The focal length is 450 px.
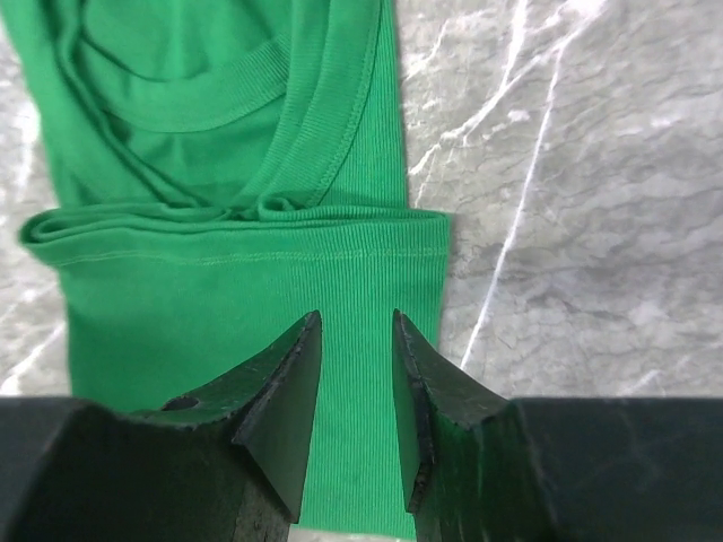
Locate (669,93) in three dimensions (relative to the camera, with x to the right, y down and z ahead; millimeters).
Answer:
(125, -73, 184)

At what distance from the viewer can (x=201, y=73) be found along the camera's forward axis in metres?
0.21

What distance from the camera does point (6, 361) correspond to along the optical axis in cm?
27.2

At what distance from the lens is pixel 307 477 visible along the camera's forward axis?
23.8 cm

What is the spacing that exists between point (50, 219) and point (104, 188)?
0.097ft

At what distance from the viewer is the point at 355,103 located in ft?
0.65

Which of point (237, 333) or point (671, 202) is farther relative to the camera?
point (237, 333)

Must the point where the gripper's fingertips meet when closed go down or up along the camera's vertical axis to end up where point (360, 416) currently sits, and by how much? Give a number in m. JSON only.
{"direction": "down", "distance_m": 0.057}

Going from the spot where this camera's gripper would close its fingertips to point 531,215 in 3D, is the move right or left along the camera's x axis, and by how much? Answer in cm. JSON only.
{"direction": "right", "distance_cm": 7.9}

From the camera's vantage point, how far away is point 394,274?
0.676 ft

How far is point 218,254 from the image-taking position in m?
0.21

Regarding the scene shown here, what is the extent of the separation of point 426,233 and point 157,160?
0.453 feet

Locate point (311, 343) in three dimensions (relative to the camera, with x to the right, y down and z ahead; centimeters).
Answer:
(-1.7, 2.2, 13.1)

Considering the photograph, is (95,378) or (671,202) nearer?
(671,202)

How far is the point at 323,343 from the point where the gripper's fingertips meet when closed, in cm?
7.6

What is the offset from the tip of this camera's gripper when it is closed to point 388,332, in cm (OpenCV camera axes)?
(1.4, 1.2, 6.7)

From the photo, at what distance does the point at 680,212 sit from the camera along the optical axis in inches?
7.52

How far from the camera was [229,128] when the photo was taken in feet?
0.69

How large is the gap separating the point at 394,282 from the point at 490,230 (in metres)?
0.05

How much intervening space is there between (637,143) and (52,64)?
10.59 inches

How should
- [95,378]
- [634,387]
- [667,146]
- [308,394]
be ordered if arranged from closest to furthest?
[308,394]
[667,146]
[634,387]
[95,378]

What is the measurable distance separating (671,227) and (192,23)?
236 millimetres

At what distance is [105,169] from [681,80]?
26.6cm

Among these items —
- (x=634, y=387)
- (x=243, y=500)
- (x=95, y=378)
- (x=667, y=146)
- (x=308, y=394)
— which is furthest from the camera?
(x=95, y=378)

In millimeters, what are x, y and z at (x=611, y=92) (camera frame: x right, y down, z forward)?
(103, -75, 187)

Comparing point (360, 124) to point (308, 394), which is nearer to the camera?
point (308, 394)

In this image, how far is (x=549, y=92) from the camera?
19.1 centimetres
